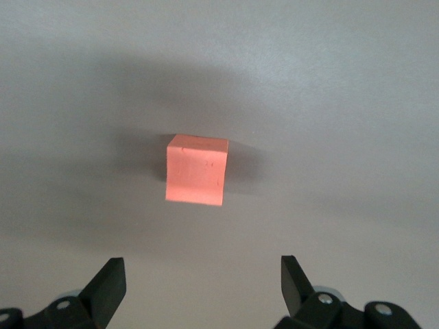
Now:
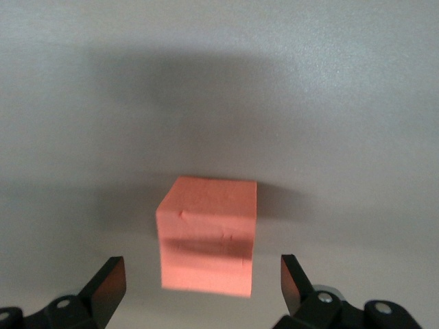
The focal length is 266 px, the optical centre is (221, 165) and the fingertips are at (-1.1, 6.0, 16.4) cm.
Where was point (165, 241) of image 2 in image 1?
[171, 167]
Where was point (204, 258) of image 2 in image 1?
[194, 179]
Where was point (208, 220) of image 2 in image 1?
[198, 153]
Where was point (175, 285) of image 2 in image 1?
[174, 199]
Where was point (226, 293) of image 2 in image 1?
[206, 203]
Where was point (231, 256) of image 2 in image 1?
[211, 178]
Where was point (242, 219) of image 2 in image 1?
[219, 153]
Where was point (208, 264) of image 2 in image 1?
[196, 183]
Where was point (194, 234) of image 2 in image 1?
[189, 162]
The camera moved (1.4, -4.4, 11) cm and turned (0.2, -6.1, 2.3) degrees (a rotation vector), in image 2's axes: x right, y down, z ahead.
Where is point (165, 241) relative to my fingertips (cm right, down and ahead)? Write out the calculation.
In image 1: (171, 167)
Lens distortion: small
Corrected for the turn = (171, 167) rotated by (-0.2, 6.1, -2.3) degrees = (200, 169)
Parallax in y = 169 - 241 = -72 px
Pixels from centre = 169 - 165 = 4 px
Depth = (focal length * move down - pixels from centre * move ahead) / parallax = (266 * (-4.4) - 4 * 11) / (-72) = (-1170.4 - 44) / (-72) = -1214.4 / (-72) = 16.9 cm
Right of the camera = (x - centre x) * depth / focal length = (165 - 221) * 16.9 / 266 = -3.6 cm
Down from the camera = (y - centre y) * depth / focal length = (241 - 165) * 16.9 / 266 = 4.8 cm
From the fingertips = (right, down, depth) - fingertips = (-3.6, 4.8, 16.9) - (-1.1, 6.0, 16.4) = (-2.5, -1.2, 0.5) cm
If I closed now, would that point be between the fingertips? maybe
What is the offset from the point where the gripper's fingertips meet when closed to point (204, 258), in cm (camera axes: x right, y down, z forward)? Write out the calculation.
In image 1: (194, 179)
Lens distortion: small
Corrected for the turn = (194, 179) rotated by (-0.2, 6.1, -2.3) degrees = (223, 180)
Parallax in y = 180 - 258 = -78 px
Pixels from centre = 180 - 165 = 15 px
Depth = (focal length * move down - pixels from centre * move ahead) / parallax = (266 * (-4.4) - 15 * 11) / (-78) = (-1170.4 - 165) / (-78) = -1335.4 / (-78) = 17.1 cm
Right of the camera = (x - centre x) * depth / focal length = (204 - 221) * 17.1 / 266 = -1.1 cm
Down from the camera = (y - centre y) * depth / focal length = (258 - 165) * 17.1 / 266 = 6.0 cm
From the fingertips = (right, down, depth) - fingertips = (-1.1, 6.0, 17.1) - (-1.1, 6.0, 16.4) = (0.0, 0.0, 0.7) cm
If I closed now, would that point be between the fingertips? maybe
